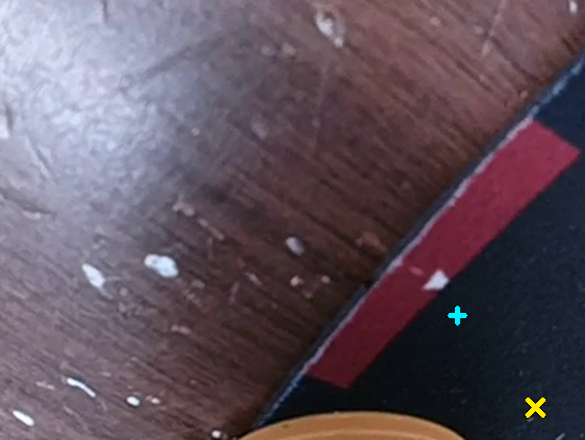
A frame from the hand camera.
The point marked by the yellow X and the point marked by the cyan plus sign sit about 3 cm from each other.
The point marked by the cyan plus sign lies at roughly 7 cm from the camera.
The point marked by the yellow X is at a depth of 8 cm.
